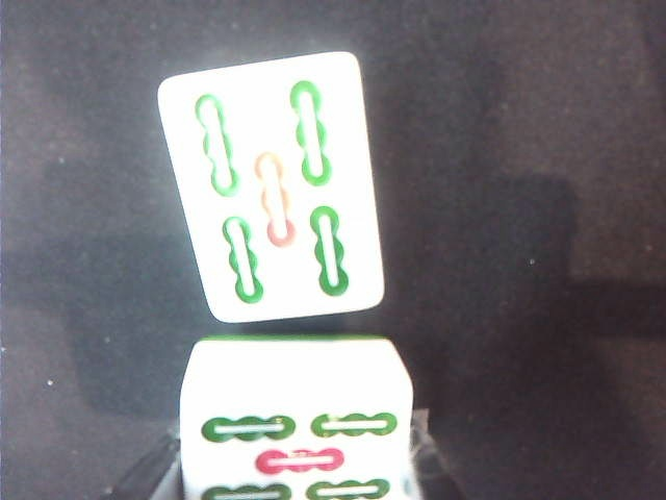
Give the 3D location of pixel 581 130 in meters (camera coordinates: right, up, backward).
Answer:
(0.049, 0.025, -0.097)

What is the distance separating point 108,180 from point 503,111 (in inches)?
3.42

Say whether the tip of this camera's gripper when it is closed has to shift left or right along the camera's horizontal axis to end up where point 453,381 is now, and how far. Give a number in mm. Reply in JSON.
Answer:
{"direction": "right", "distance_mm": 37}

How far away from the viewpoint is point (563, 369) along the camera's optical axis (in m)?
0.116

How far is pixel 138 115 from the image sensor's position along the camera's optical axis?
10.2 centimetres

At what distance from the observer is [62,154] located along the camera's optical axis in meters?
0.105

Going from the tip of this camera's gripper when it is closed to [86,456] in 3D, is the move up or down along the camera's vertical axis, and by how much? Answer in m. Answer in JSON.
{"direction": "down", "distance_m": 0.019}

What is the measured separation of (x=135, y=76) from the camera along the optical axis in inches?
3.90

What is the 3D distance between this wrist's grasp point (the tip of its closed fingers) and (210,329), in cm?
3.7

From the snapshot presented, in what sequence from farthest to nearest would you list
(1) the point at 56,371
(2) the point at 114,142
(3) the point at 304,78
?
(1) the point at 56,371 → (2) the point at 114,142 → (3) the point at 304,78

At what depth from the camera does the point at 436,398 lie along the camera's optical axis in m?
0.120

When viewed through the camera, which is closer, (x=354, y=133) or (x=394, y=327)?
(x=354, y=133)

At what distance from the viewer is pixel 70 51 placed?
9.8cm

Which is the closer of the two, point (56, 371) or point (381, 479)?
point (381, 479)

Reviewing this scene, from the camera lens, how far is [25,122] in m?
0.104

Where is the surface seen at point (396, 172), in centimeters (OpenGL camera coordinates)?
(1.2, 1.7, -10.2)

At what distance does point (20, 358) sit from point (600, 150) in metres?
0.148

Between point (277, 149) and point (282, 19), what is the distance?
31mm

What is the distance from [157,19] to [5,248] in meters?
0.066

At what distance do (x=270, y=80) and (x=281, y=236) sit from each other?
0.089 feet

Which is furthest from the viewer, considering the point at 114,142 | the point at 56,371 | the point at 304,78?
the point at 56,371

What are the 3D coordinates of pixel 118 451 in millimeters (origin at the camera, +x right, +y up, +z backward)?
(-62, -55, -131)

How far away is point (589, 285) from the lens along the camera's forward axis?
0.355 feet

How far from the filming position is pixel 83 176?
0.350 ft

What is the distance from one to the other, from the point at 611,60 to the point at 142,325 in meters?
0.119

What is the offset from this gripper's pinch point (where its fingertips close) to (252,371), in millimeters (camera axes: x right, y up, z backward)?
(-8, 14, 1)
